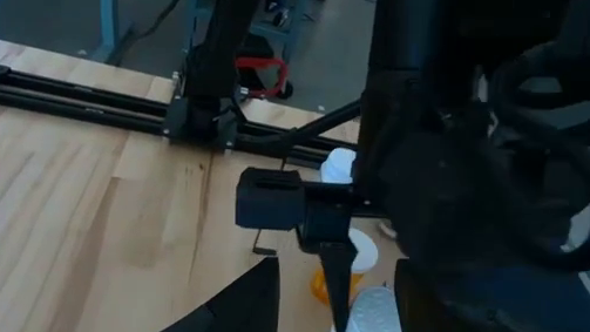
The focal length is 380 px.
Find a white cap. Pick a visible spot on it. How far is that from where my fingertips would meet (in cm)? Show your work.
Where the fingertips would meet: at (343, 279), depth ≈ 11.0 cm
White cap: at (367, 256), depth ≈ 32.2 cm
Forward = object depth − fingertip depth = 32.2 − 11.0 = 21.2 cm
Right of the fingertips ≈ 4.0 cm
Down from the fingertips ≈ 1.7 cm
Total distance = √(forward² + right² + down²) = √(21.2² + 4.0² + 1.7²) = 21.6 cm
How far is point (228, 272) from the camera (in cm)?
52.9
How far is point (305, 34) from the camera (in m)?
3.235
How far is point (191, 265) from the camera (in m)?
0.520
